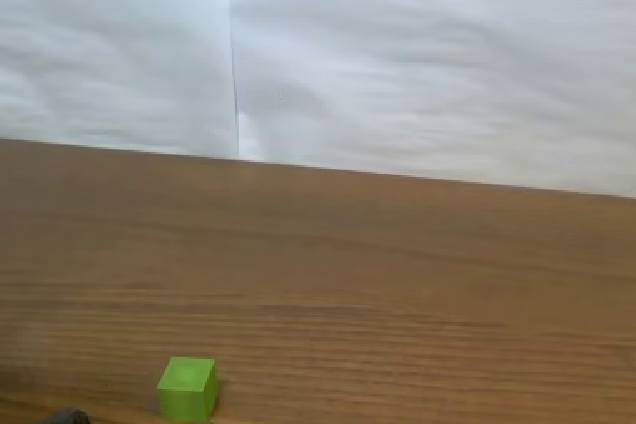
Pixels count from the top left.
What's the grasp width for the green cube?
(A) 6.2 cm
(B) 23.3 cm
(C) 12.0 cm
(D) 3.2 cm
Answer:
(D)
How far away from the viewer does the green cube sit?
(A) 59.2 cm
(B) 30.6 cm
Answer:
(B)
